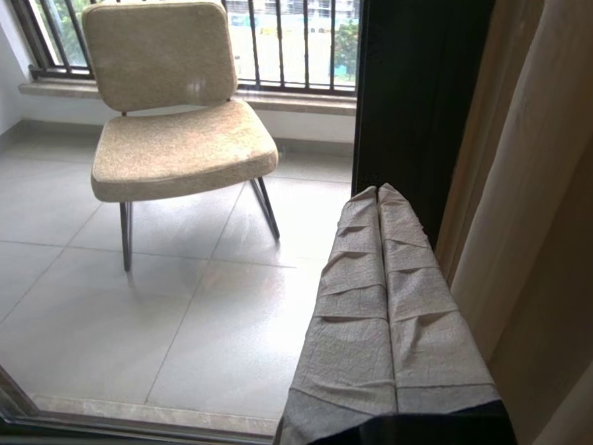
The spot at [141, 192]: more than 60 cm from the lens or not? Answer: Yes.
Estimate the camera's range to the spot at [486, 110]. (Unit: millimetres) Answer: ~410 mm.
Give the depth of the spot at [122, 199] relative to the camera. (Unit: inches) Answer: ~56.0 in.
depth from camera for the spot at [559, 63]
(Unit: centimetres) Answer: ~19.5 cm.
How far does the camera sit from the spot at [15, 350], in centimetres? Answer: ~143.6 cm.
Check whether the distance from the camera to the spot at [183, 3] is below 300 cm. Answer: Yes.
